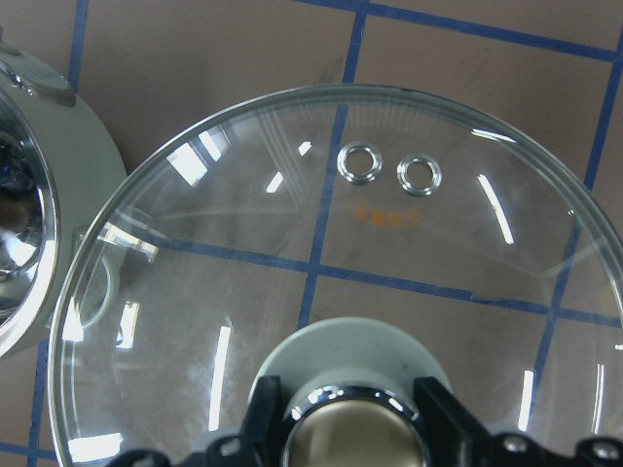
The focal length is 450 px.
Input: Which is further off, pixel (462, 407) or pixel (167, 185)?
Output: pixel (167, 185)
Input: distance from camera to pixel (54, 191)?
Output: 28.4 cm
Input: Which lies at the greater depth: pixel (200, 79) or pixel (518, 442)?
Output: pixel (200, 79)
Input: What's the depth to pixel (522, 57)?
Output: 39.7 cm
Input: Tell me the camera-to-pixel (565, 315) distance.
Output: 39.3 cm
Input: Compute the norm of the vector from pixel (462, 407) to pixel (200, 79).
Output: 35.9 cm
